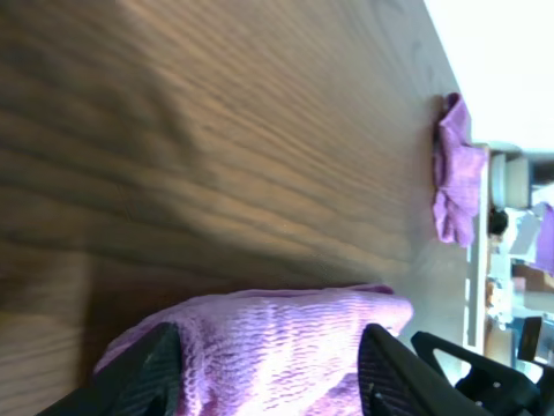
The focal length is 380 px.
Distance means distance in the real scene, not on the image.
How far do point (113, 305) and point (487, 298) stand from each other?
126.3cm

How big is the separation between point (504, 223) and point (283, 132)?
1251 mm

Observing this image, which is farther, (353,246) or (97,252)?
(353,246)

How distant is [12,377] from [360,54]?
0.30 metres

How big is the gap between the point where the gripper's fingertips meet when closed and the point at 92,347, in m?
0.06

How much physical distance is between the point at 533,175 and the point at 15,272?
1.53 metres

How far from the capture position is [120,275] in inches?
5.02

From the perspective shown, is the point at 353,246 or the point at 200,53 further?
the point at 353,246

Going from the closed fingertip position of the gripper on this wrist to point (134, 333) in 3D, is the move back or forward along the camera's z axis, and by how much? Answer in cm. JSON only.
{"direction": "forward", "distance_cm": 3.0}

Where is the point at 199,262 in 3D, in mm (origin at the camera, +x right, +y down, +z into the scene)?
(-33, 23, 159)

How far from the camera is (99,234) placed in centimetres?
12.1

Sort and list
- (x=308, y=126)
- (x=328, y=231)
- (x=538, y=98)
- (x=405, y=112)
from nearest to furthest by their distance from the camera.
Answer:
1. (x=308, y=126)
2. (x=328, y=231)
3. (x=405, y=112)
4. (x=538, y=98)

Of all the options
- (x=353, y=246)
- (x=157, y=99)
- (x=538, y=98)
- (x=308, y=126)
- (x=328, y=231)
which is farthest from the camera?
(x=538, y=98)

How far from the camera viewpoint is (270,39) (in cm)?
20.0

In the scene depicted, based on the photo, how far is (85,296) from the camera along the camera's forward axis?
0.12 metres

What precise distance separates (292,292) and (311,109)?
0.11 meters

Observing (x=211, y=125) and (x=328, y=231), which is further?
(x=328, y=231)

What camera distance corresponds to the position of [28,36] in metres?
0.10

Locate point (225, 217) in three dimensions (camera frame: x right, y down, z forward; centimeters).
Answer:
(-2.4, 0.5, 17.3)

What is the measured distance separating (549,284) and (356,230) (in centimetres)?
183.0

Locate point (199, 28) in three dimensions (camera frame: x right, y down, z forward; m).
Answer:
(-0.033, -0.075, 0.156)

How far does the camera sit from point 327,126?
25.9 cm

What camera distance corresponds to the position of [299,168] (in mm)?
228

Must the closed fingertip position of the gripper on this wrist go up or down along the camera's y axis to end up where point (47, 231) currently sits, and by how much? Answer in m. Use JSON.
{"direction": "up", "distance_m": 0.027}

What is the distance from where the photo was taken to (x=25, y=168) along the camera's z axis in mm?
102

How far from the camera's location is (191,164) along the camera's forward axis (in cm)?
15.4

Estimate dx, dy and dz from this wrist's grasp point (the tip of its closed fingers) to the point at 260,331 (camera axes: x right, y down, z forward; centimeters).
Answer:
(-0.2, 0.9, 3.6)
